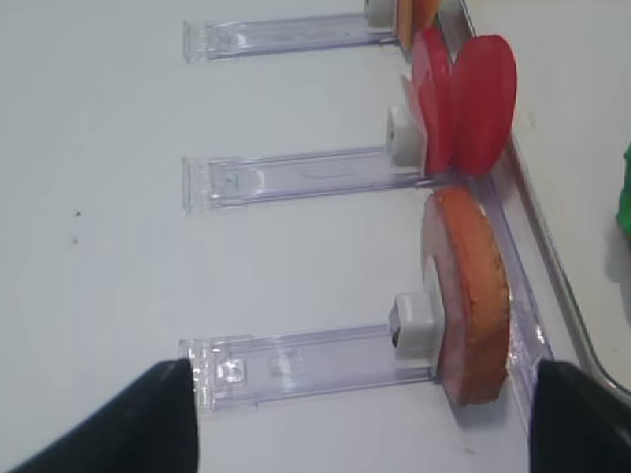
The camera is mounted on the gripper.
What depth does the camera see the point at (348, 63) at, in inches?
19 in
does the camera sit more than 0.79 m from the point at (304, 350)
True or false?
false
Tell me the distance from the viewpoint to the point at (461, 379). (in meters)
0.29 m
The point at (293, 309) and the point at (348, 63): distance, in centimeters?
20 cm
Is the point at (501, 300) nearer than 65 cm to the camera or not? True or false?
true
